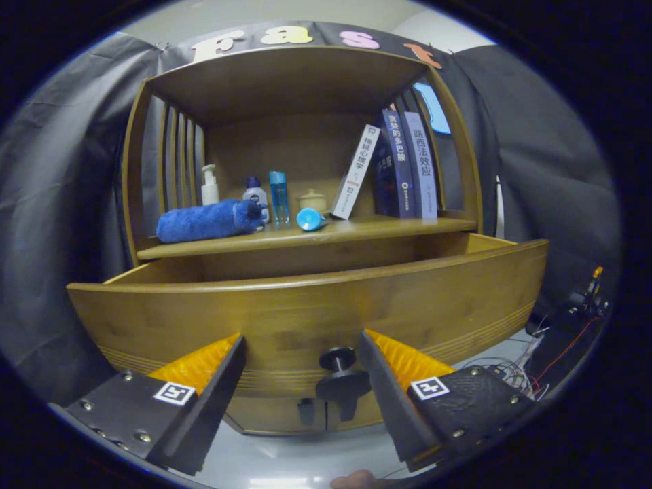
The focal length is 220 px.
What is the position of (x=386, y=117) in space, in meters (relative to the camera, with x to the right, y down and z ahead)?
(0.129, -0.295, 0.369)

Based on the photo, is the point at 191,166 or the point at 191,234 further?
the point at 191,166

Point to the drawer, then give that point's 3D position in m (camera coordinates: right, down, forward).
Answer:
(310,305), at (-0.010, 0.047, 0.142)

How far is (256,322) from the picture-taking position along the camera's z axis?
0.138m

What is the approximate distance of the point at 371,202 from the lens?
1.859ft

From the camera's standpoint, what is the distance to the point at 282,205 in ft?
1.641

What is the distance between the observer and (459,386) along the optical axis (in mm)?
61

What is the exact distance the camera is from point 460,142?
0.284 m

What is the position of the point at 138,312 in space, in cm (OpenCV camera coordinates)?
(-15.1, 6.3, 12.6)

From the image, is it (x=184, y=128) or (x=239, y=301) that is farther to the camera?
(x=184, y=128)

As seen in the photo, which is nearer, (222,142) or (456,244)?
(456,244)

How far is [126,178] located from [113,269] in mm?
637

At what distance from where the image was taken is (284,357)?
145mm

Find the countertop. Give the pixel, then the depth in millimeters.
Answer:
(379, 229), 293 millimeters

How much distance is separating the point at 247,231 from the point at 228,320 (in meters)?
0.207

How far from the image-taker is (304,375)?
14.8 centimetres

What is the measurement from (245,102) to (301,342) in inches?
22.89

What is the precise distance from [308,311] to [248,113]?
592mm

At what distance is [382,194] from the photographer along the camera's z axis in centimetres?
49.1
